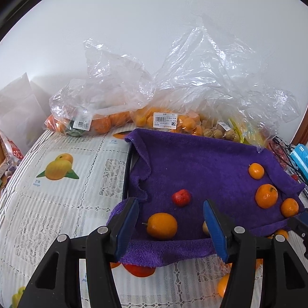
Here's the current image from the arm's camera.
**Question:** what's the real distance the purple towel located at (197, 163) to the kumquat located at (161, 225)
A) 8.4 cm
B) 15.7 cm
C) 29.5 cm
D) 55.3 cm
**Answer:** B

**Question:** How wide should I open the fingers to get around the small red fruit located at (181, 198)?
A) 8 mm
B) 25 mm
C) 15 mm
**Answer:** B

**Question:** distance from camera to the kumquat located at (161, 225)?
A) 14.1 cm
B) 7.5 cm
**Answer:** A

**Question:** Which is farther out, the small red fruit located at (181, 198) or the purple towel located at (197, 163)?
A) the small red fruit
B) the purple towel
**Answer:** B

